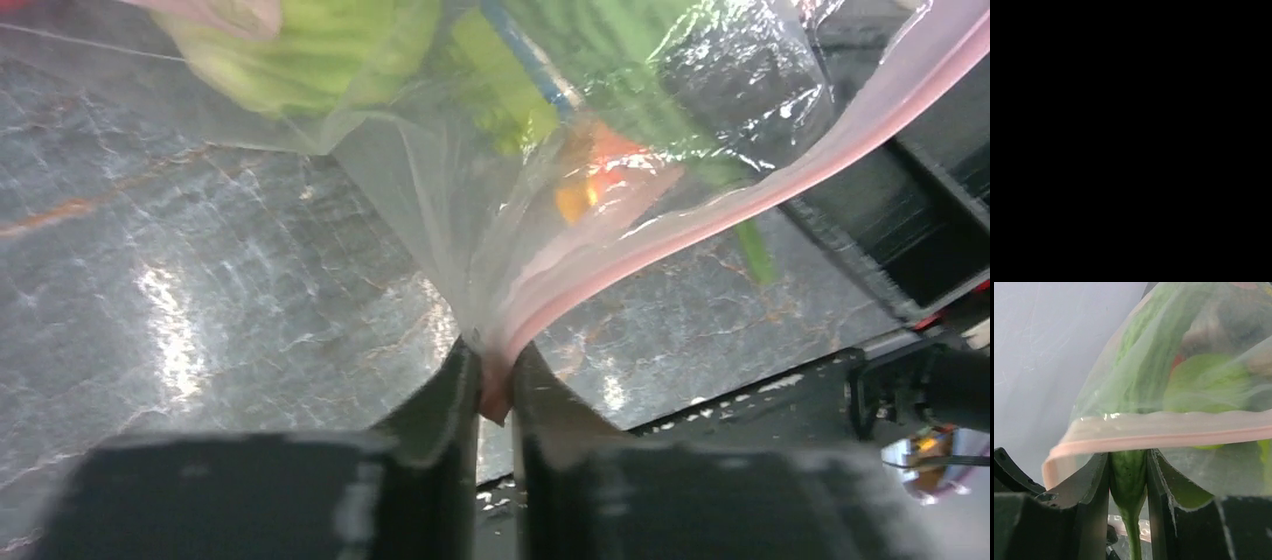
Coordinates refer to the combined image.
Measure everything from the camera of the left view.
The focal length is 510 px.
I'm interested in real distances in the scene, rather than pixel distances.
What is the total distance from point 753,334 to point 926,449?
0.251 metres

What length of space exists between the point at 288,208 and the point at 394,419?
0.167 m

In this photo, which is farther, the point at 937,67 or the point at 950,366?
the point at 950,366

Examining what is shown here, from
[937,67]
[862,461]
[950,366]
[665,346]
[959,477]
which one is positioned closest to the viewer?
[862,461]

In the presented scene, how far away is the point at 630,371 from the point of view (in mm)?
304

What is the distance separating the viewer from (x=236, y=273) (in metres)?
0.217

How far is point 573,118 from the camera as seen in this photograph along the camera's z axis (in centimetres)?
25.9

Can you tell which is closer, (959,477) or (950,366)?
(950,366)

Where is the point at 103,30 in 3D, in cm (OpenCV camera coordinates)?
(-15.5, -9.8, 19.5)

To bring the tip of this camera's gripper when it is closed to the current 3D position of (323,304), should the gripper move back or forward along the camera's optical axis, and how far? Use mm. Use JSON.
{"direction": "forward", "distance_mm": 82}

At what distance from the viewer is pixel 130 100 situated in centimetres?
19.9

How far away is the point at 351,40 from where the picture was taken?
23.0cm

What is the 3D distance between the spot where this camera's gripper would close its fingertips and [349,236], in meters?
0.117

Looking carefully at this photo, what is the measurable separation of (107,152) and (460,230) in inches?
5.78

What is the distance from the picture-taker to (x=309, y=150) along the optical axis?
0.227 m

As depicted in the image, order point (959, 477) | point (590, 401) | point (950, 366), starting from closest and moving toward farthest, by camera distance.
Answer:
point (590, 401) → point (950, 366) → point (959, 477)

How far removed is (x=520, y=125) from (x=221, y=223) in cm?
14.5

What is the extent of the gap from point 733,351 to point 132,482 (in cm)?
35.6

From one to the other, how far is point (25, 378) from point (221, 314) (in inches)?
2.71

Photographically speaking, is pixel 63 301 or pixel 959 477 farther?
pixel 959 477

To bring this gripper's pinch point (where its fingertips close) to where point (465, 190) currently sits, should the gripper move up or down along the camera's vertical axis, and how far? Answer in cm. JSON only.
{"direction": "up", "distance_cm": 6.4}

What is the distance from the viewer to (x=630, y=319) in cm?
30.3

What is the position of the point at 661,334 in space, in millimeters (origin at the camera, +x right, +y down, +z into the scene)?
(98, 33, 313)

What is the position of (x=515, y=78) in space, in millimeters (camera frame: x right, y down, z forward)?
(6, -102, 252)

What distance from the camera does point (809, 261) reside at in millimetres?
368

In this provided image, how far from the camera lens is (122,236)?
199 millimetres

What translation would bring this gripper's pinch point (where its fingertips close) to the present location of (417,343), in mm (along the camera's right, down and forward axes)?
(-40, 12, 101)
